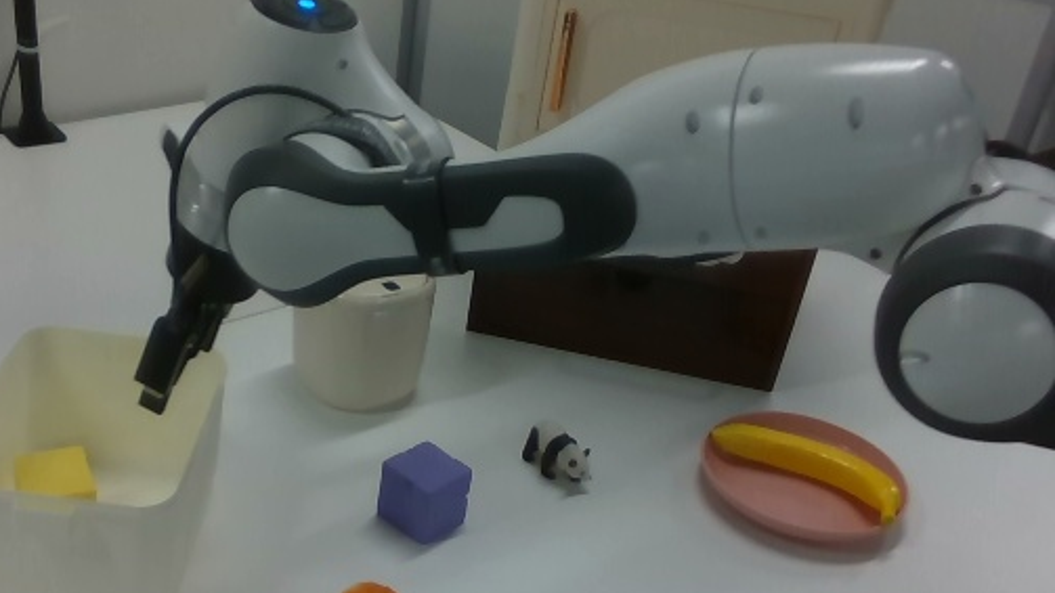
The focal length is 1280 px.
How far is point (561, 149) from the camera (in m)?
0.687
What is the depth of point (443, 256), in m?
0.724
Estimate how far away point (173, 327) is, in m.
0.931
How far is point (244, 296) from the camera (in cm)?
95.2
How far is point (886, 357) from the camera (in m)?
0.620
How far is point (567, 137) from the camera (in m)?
0.692
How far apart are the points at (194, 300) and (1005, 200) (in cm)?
54.5
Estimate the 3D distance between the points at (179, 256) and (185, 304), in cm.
3.8
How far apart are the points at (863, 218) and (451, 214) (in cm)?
21.5
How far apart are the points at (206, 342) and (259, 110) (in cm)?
29.6
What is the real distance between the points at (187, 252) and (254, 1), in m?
0.193
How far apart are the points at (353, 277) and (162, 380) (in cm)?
25.2
